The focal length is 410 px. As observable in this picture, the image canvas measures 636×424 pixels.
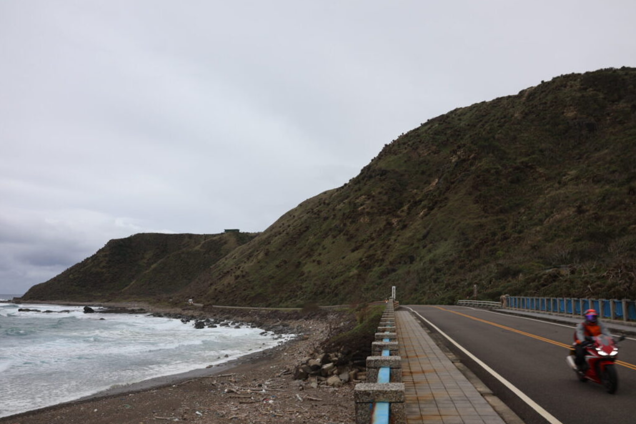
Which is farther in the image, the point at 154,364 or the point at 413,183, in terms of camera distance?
the point at 413,183

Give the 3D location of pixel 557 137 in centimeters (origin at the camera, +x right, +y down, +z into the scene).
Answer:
(3964, -1239, 6713)

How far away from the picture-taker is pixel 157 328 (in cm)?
5406

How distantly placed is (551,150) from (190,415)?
67.2 m

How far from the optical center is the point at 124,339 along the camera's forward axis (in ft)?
136

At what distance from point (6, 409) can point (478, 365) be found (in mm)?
18968

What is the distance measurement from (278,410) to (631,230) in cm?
3856

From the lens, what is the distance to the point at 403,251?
60384 millimetres

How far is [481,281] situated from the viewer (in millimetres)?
43688

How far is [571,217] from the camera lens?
146ft

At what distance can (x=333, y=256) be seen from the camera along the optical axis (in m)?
72.6

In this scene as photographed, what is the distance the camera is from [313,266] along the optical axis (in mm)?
73812

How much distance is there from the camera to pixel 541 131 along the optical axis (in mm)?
70002

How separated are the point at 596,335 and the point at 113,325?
200 feet

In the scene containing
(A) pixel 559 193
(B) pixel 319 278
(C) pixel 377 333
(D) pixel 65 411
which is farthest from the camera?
(B) pixel 319 278

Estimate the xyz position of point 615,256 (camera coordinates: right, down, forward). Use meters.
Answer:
(24.05, 3.65, 32.83)

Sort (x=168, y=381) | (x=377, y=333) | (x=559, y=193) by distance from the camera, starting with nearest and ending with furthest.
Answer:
(x=377, y=333) < (x=168, y=381) < (x=559, y=193)

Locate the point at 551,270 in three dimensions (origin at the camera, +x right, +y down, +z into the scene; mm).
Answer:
(19717, 4956, 34185)

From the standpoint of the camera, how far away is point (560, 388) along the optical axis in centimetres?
769

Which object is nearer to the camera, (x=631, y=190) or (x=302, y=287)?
(x=631, y=190)

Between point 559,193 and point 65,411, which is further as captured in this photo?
point 559,193

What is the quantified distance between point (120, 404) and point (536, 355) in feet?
50.9

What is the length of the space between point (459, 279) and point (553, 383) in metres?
41.1
